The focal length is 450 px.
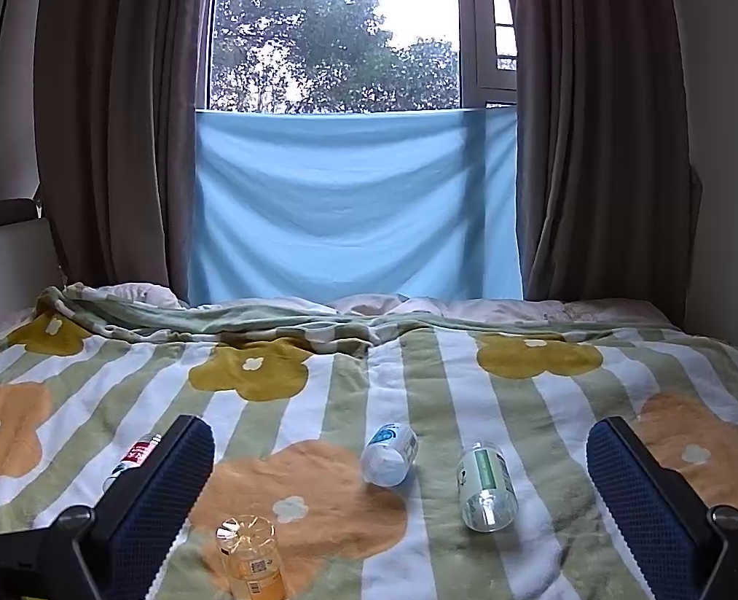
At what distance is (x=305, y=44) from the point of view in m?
1.295

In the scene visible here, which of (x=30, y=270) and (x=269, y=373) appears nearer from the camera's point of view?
(x=269, y=373)

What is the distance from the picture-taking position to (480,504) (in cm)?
42.9

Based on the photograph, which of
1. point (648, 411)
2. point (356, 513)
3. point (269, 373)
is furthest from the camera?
point (269, 373)

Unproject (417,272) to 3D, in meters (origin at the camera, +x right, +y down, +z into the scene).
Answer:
(0.154, -0.089, 1.433)

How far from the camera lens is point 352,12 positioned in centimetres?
126.5

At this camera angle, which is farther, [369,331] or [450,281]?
[450,281]

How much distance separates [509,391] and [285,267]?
920mm

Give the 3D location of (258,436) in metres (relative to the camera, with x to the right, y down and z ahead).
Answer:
(-0.172, 0.209, 0.654)

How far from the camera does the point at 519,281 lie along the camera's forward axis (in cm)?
140.8

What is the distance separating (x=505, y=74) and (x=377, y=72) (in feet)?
1.388

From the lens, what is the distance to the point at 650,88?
3.461 ft

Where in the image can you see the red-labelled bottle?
(135, 458)

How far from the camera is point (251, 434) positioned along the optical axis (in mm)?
659

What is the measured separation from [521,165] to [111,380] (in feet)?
3.899

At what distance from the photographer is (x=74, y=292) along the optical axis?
0.958m

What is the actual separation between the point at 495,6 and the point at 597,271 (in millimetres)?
937

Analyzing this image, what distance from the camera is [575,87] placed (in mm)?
1066
